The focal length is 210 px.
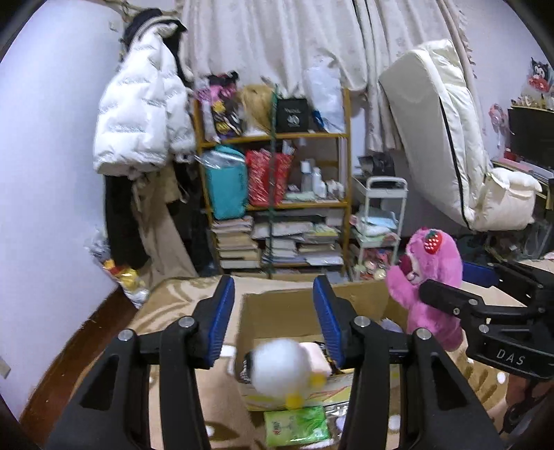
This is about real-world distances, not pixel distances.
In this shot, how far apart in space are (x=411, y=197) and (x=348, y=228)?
1.910 ft

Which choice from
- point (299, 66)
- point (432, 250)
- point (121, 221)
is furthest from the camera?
point (299, 66)

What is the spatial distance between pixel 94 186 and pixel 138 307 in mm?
708

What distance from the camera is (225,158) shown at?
881 mm

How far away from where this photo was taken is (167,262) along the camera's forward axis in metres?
1.004

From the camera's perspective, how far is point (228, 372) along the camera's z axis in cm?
27.0

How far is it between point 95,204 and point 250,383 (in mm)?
1136

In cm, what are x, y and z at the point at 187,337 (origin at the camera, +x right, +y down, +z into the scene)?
(-3.2, 4.1, 6.6)

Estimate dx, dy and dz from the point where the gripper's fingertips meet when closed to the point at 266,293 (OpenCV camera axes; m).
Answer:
(-0.011, 0.062, 0.163)

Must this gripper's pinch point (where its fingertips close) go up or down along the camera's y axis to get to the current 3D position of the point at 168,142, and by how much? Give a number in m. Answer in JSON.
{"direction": "up", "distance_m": 0.343}

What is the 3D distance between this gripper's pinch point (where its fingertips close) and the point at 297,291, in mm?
179

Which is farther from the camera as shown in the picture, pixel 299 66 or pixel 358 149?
pixel 358 149

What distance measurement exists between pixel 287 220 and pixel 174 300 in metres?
0.735

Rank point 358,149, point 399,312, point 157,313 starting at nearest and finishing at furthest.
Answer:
1. point 399,312
2. point 157,313
3. point 358,149

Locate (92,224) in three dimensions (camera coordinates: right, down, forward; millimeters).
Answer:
(-923, -5, 796)

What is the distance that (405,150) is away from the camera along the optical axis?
88.9cm

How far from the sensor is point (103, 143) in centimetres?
48.3

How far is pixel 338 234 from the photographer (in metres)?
1.061

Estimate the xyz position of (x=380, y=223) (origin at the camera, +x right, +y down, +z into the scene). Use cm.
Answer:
(48.6, -1.3, 88.7)

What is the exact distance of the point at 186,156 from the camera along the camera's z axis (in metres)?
0.835

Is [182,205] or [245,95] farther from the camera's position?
[182,205]

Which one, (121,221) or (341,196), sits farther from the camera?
(341,196)

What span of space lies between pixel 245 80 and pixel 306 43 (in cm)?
38.7

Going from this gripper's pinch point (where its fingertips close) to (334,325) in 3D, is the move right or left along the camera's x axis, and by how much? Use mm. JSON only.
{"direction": "right", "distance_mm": 25}

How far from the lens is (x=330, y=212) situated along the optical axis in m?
1.065

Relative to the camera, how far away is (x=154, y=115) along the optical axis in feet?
1.944

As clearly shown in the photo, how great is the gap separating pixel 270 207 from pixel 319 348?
2.338ft
